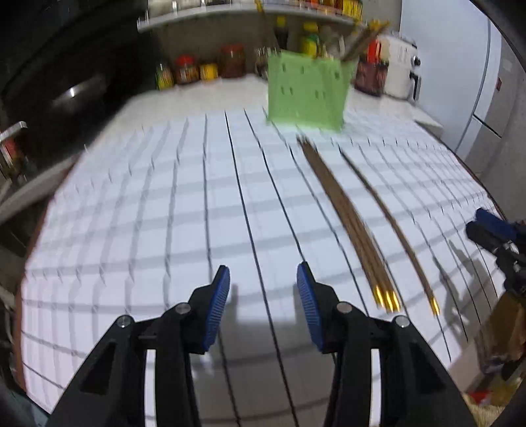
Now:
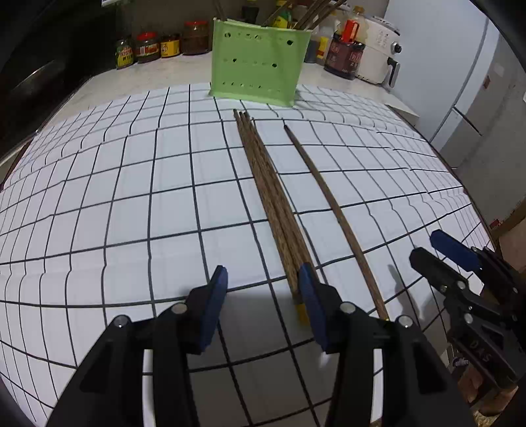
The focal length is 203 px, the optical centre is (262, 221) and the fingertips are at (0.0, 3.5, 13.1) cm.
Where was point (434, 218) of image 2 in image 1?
[463, 223]
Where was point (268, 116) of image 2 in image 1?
[325, 141]
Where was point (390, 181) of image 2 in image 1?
[425, 191]
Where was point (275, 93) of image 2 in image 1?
[325, 119]
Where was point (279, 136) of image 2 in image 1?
[338, 159]
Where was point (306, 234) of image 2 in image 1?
[373, 240]
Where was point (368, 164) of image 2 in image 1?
[407, 178]
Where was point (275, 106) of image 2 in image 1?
[327, 130]
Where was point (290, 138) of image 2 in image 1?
[347, 160]
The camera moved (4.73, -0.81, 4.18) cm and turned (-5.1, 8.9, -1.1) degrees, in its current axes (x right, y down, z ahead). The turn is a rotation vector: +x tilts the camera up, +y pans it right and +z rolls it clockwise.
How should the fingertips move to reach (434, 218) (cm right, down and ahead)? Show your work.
Match in image 1: (463, 223)
Lens distortion: too large to triangulate
Estimated depth ≈ 19.8 cm
Right of the camera ≈ 22.9 cm
Down from the camera ≈ -0.4 cm
Offset = (right, down, depth) − fingertips = (22.9, -0.4, 19.8) − (0.0, 3.5, 13.1) = (22.9, -3.9, 6.7) cm
Between the fingers? no
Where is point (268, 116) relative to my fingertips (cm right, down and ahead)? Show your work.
Match in image 1: (325, 141)
Lens distortion: too large to triangulate
Estimated depth ≈ 25.1 cm
Right of the camera ≈ 0.8 cm
Down from the camera ≈ -14.4 cm
Offset = (right, down, depth) − fingertips = (0.8, -14.4, 25.1) − (0.0, 3.5, 13.1) = (0.8, -17.9, 12.0) cm
Between the fingers? no
